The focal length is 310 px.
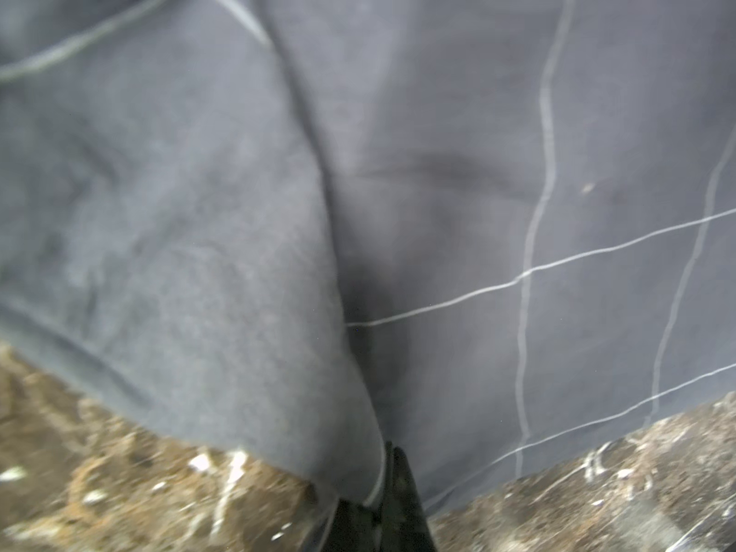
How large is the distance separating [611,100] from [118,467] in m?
0.201

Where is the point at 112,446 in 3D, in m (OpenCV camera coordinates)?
(-0.094, 0.059, 0.114)

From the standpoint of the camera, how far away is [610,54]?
80mm

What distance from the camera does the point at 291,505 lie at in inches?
5.76

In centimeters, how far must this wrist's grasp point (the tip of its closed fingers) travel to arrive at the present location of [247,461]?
6.8

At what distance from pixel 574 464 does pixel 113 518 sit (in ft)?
0.796

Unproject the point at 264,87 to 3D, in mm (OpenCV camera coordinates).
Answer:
(-22, -37, 66)

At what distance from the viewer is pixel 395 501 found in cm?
6.8

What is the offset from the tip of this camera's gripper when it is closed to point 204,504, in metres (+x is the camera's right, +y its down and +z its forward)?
(-0.073, 0.041, 0.040)

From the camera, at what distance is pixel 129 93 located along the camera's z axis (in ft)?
0.206

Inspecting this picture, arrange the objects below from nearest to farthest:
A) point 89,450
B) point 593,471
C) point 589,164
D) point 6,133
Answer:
1. point 6,133
2. point 589,164
3. point 89,450
4. point 593,471

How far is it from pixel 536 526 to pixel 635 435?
87 mm

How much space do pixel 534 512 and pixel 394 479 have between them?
0.630 ft

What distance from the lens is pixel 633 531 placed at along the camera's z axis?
0.249 meters

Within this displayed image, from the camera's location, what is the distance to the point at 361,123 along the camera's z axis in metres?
0.074

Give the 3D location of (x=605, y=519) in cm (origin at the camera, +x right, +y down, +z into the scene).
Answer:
(18.2, 17.3, 22.9)

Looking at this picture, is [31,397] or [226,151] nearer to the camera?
[226,151]

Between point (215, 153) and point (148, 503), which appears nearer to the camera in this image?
point (215, 153)

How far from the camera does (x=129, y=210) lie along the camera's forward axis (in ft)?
0.226

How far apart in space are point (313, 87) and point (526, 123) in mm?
56

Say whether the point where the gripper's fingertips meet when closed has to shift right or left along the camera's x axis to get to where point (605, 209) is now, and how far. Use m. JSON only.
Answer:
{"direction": "right", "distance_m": 0.074}

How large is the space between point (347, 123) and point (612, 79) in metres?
0.073

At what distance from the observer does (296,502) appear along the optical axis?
0.146m

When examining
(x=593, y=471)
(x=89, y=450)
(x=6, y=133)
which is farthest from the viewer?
(x=593, y=471)

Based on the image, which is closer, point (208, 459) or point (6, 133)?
point (6, 133)

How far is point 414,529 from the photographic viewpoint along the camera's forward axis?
0.061m

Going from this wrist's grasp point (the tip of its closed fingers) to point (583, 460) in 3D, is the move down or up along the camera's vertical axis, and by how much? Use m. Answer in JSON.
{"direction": "down", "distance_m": 0.056}
